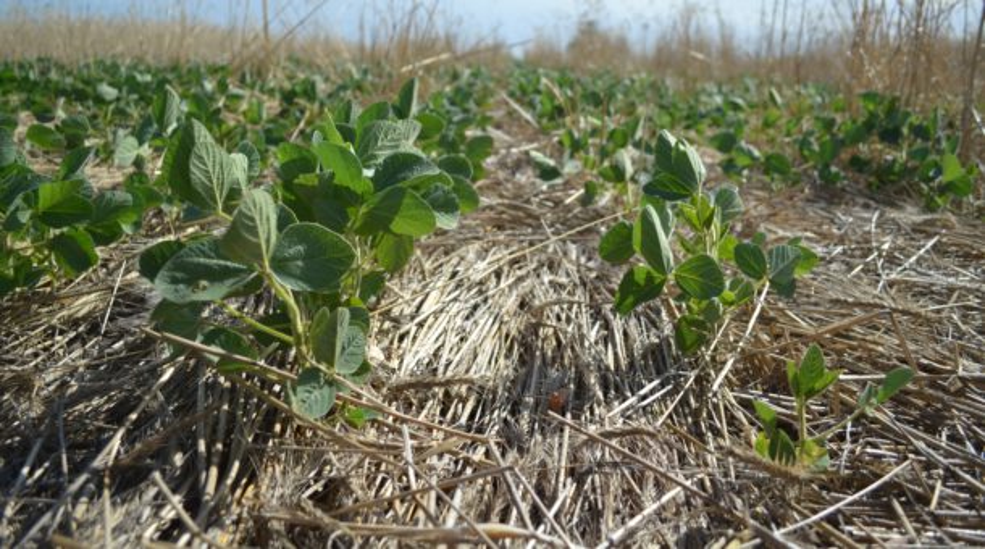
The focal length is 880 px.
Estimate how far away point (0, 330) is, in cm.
84.7
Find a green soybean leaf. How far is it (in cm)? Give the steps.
Position in the image: (201, 275)
Edges: (154, 280), (249, 268)
Apparent span = sqrt((249 - 154)^2 + (280 - 268)^2) = 96 px
Physical span: about 6.8 cm
Distance = focal length * physical span / apparent span = 880 * 6.8 / 96 = 62.3 cm
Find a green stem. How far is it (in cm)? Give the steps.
Position in the image: (291, 315)
Edges: (265, 267), (309, 362)
Apparent span = sqrt((309 - 265)^2 + (362 - 267)^2) = 105 px
Physical span: about 8.0 cm
Distance = focal length * physical span / apparent span = 880 * 8.0 / 105 = 67.0 cm
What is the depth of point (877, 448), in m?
0.763
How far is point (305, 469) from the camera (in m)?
0.691
